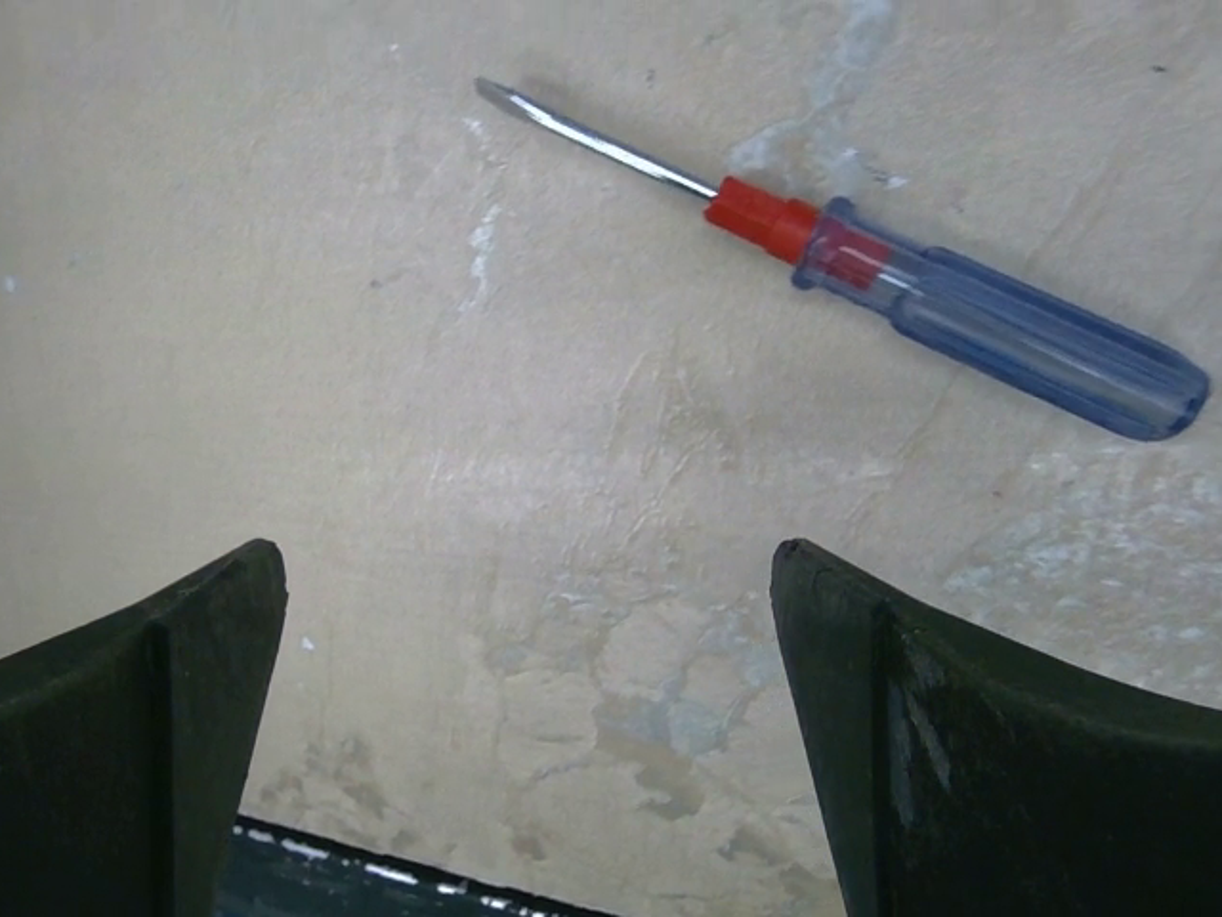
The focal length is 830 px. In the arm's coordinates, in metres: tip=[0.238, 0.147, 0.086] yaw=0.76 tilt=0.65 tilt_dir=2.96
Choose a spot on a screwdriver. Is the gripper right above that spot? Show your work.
Screwdriver: pixel (1085, 363)
Spot straight below the gripper: (655, 425)
Gap right in the image ≈ 0.089 m
Gap up in the image ≈ 0.030 m
Image right, in the arm's axes = (cos(yaw), sin(yaw)) = (cos(0.76), sin(0.76)) = (0.725, 0.689)
Image up, in the arm's axes = (-sin(yaw), cos(yaw)) = (-0.689, 0.725)
Move = gap right × image right + gap up × image up = 0.089 × (0.725, 0.689) + 0.030 × (-0.689, 0.725) = (0.044, 0.083) m
Goal = tip + move = (0.238, 0.147) + (0.044, 0.083) = (0.282, 0.230) m
Length of the move = √(0.044² + 0.083²) = 0.094 m
Lined up (within 0.02 m)? 0.094 ≥ 0.02, so no
